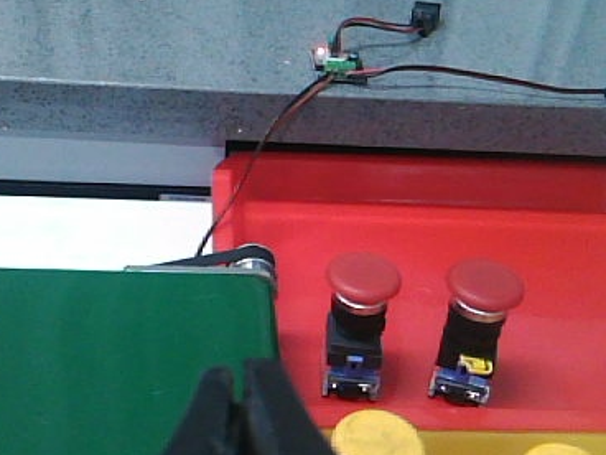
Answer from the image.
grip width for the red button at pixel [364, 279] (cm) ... 3.7
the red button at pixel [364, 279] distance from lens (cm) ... 41.0
